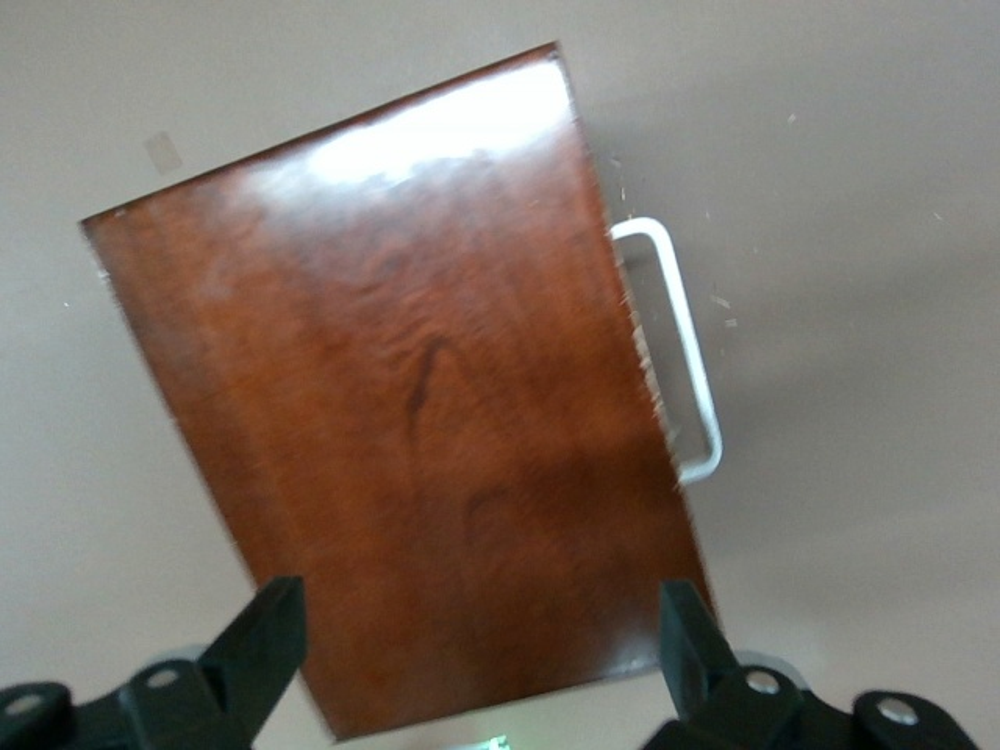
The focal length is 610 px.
the handle at pixel <689, 344> distance from fingertips (inches): 15.7
